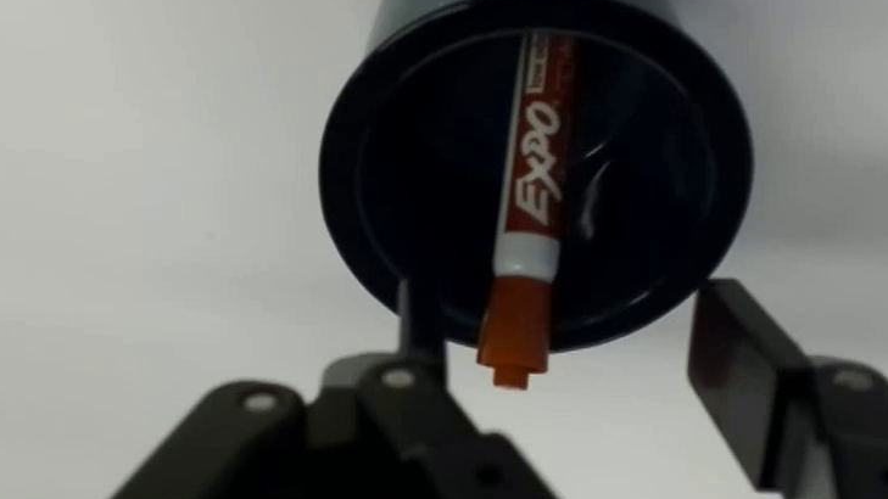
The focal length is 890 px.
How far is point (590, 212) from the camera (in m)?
0.26
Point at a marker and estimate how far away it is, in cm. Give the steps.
Location: (518, 319)
Opposite edges: (500, 207), (560, 214)
Size in pixels = √((560 − 500)² + (214 − 207)²) = 60 px
True size ≈ 1.6 cm
Distance = focal length × true size ÷ size in pixels = 890 × 1.6 ÷ 60 = 23.7 cm
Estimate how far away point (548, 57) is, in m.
0.24
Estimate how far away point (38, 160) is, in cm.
33.4
